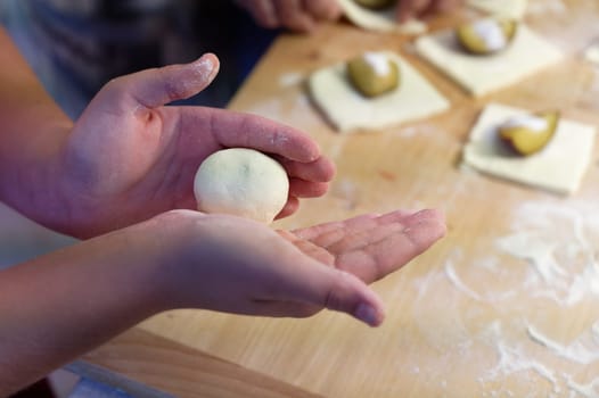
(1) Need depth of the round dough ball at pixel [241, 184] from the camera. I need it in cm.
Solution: 52
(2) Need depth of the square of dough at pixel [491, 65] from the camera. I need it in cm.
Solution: 72
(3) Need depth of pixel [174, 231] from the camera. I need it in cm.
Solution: 46
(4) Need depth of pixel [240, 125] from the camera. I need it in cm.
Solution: 54
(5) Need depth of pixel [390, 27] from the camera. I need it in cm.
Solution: 76
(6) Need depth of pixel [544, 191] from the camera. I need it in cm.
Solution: 63
